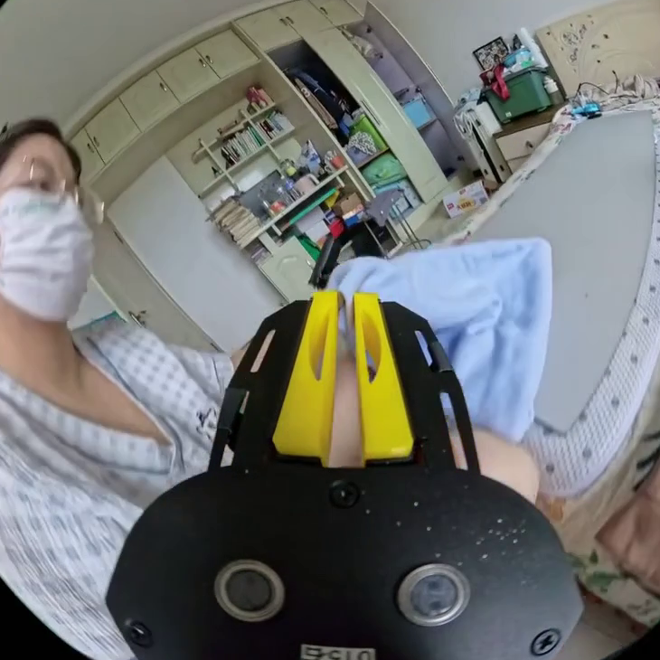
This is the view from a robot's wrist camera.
Question: Roughly how much farther back than the surface at (180, 91) is the surface at (348, 92)?
Answer: 0.37 m

Question: Answer this for the image: the surface at (391, 228) closer to the camera than the surface at (235, 279)? (Y/N)
Answer: Y

Question: I want to know how far the surface at (194, 162) is from the camera.
Answer: 2.12 m

Question: Is it more than 5 m from the camera to the surface at (406, 203)? (Y/N)
Answer: N

